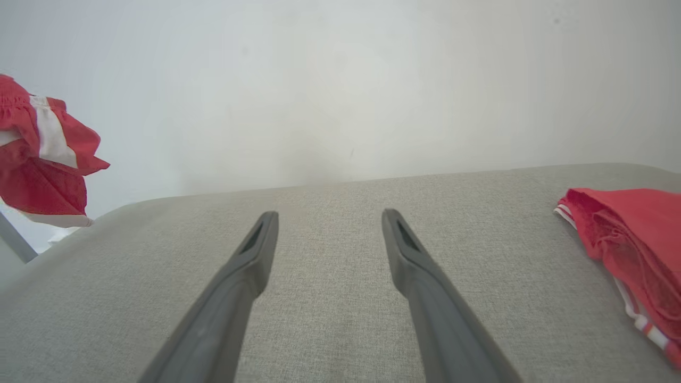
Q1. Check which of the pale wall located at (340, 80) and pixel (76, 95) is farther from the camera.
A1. Pixel (76, 95)

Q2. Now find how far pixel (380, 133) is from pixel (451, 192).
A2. About 10.0 inches

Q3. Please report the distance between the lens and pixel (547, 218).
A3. About 10.8 inches

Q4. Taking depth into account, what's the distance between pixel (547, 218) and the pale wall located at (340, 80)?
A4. About 16.8 inches

